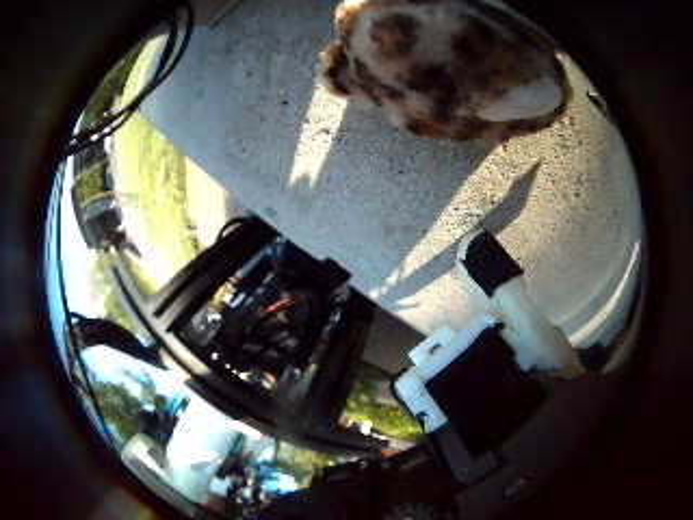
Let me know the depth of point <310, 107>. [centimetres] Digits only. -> 7.9
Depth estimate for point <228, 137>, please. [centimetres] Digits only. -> 10.8
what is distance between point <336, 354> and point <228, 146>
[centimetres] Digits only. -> 28.3
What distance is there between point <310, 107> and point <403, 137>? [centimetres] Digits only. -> 6.1
